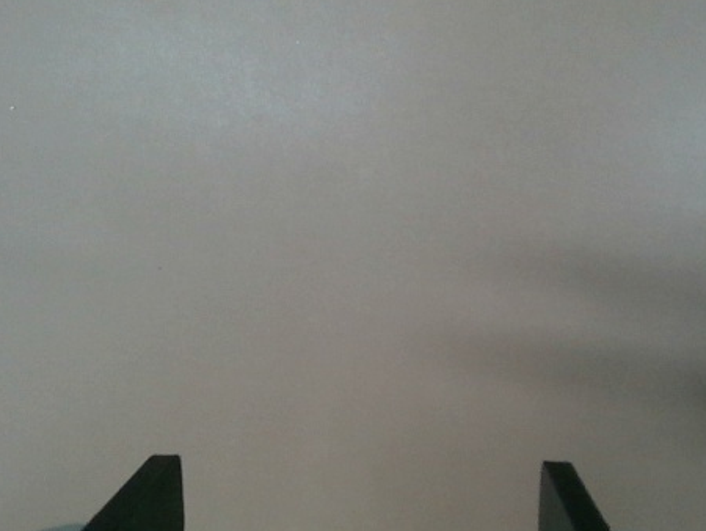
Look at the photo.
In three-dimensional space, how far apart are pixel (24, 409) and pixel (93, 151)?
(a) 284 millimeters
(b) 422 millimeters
(a) 284 millimeters

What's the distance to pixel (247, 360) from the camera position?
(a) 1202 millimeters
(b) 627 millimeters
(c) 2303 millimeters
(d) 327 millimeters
(b) 627 millimeters

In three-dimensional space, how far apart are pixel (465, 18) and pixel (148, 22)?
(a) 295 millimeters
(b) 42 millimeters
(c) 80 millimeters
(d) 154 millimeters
(a) 295 millimeters

